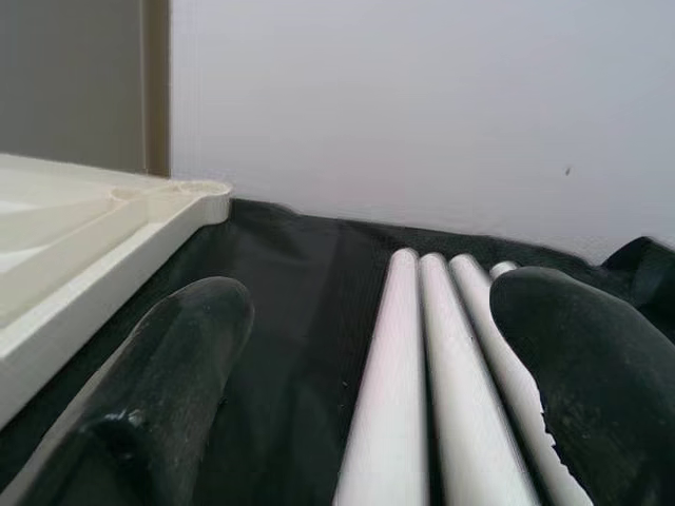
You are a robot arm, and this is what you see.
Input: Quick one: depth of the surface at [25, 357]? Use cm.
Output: 19.7 cm.
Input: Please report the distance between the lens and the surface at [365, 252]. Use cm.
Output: 45.5 cm.
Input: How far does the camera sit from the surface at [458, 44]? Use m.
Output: 0.464 m.
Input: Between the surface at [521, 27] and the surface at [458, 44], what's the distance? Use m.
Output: 0.067 m.
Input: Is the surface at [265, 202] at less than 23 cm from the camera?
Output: No.
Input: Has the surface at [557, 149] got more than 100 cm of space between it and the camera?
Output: No.
